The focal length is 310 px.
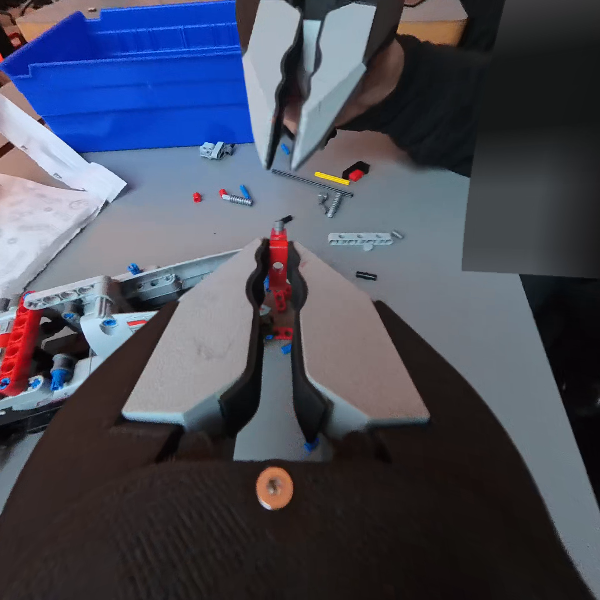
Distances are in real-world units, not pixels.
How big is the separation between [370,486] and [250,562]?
0.068 ft

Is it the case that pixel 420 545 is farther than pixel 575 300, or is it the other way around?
pixel 575 300

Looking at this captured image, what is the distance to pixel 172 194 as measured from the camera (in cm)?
31.4

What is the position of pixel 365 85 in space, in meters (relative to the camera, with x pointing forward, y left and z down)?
(0.205, -0.044, -0.149)

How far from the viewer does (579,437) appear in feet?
0.74

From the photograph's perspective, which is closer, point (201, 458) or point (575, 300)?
point (201, 458)

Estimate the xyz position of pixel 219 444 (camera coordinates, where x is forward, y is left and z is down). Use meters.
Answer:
(0.076, 0.020, 0.034)

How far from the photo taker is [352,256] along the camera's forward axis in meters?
0.27

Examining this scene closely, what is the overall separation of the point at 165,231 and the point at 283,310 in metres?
0.14

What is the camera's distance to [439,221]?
291 mm

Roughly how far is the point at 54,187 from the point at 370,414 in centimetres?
41.4

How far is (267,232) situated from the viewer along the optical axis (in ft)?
0.93

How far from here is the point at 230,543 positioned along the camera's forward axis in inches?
1.85

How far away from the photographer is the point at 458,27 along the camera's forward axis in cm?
41.7

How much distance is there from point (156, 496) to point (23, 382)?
0.444ft

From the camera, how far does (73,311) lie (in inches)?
6.37

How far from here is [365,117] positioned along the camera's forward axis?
271mm

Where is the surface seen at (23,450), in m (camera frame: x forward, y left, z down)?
(0.183, 0.166, 0.089)

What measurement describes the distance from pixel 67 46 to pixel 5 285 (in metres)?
0.35

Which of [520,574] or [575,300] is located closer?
[520,574]

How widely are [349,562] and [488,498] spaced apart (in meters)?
0.03
